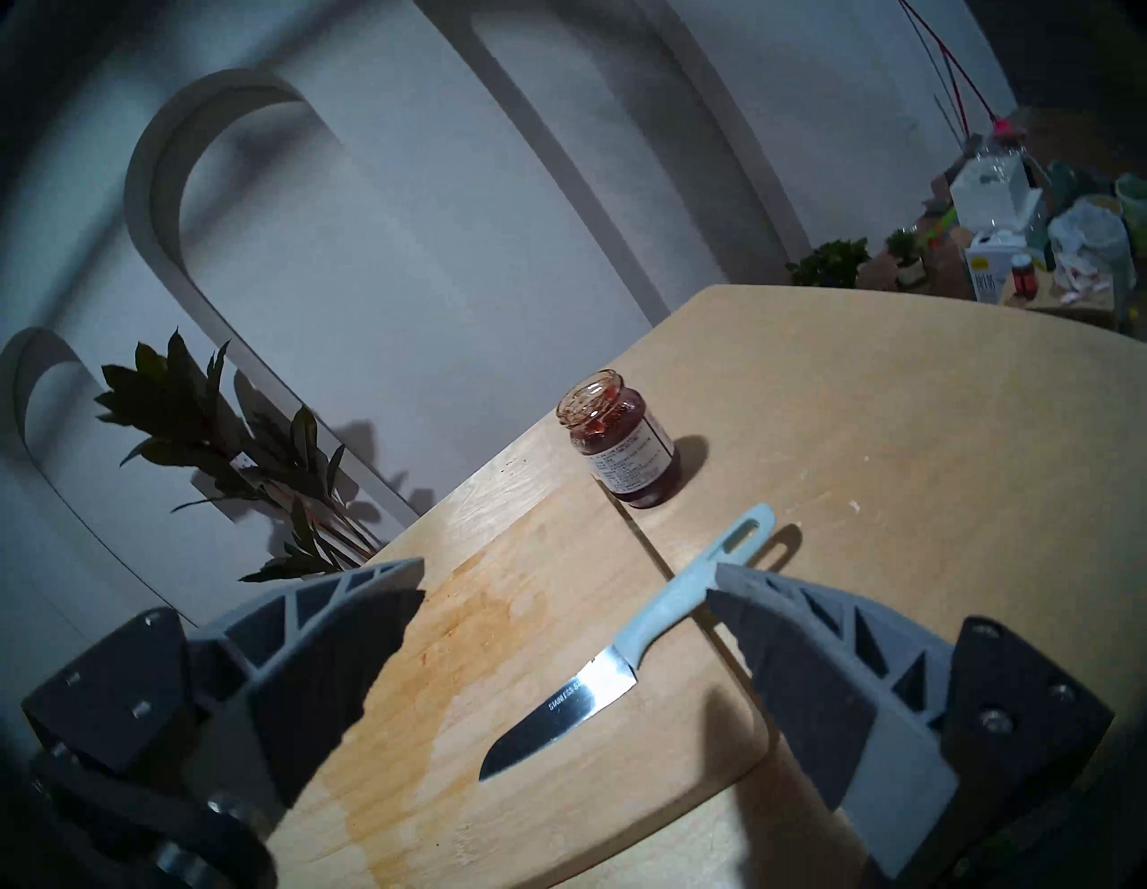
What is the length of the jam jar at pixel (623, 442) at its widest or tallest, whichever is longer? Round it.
0.10 metres
